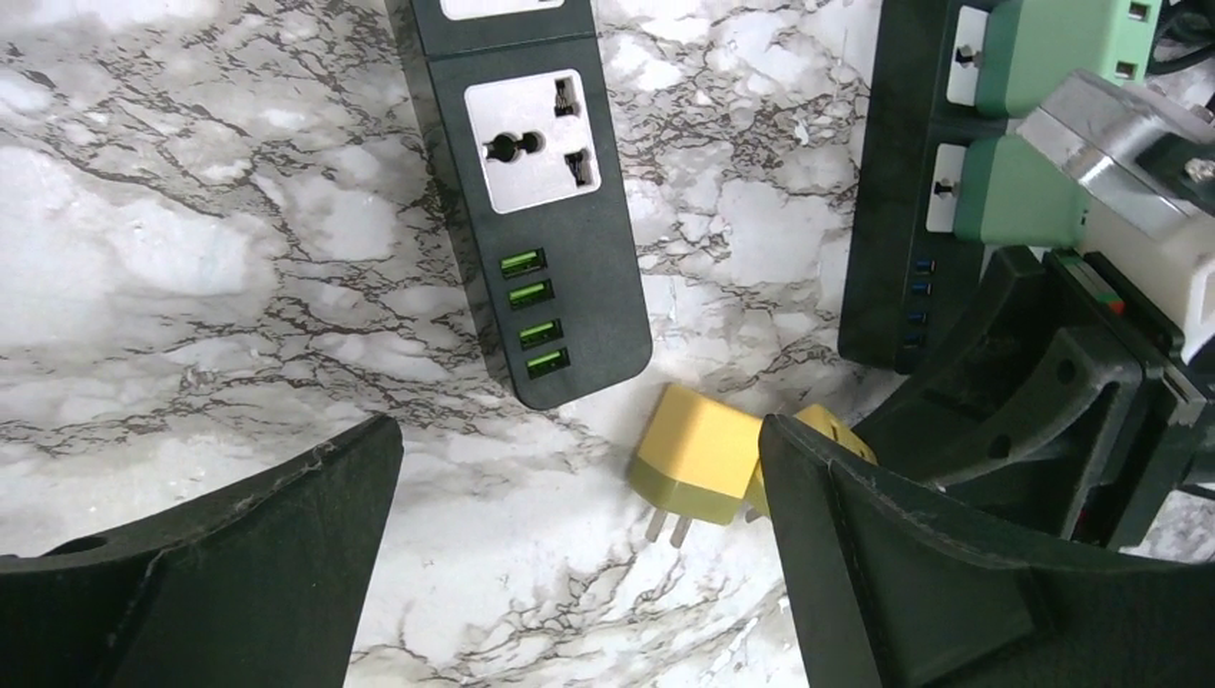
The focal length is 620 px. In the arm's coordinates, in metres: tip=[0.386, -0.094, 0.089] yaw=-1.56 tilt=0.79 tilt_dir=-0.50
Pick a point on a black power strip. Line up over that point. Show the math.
Black power strip: pixel (913, 265)
Going straight down, the gripper lands at: (524, 387)
Gap right in the image ~ 0.166 m
Gap up in the image ~ 0.031 m
Image right, in the arm's axes = (cos(yaw), sin(yaw)) = (cos(-1.56), sin(-1.56)) = (0.011, -1.000)
Image up, in the arm's axes = (-sin(yaw), cos(yaw)) = (1.000, 0.011)
Move = gap right * image right + gap up * image up = 0.166 * (0.011, -1.000) + 0.031 * (1.000, 0.011) = (0.033, -0.166) m
Target = tip + move = (0.386, -0.094) + (0.033, -0.166) = (0.419, -0.260) m
Length of the move = sqrt(0.033**2 + (-0.166)**2) = 0.169 m
Already lined up (within 0.02 m)? 0.169 >= 0.02, so no
